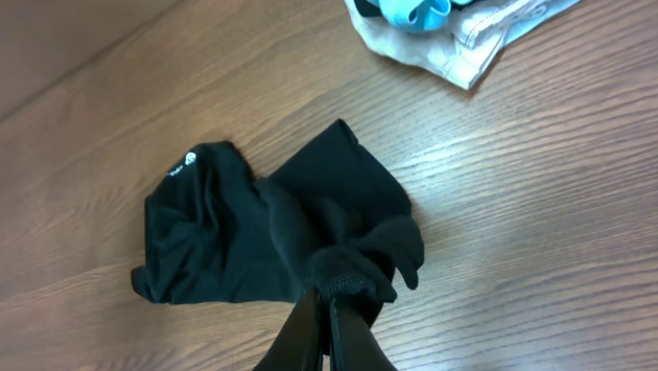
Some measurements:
What's the distance from my viewpoint to the spot at pixel <205, 111> (inches)? Number only. Answer: 20.6
quick check: the spot at pixel <303, 109> or the spot at pixel <440, 195> closer to cam? Answer: spot at pixel <440, 195>
Need depth of the spot at pixel <174, 174> from the camera. In inches, please. Number only. Answer: 19.6
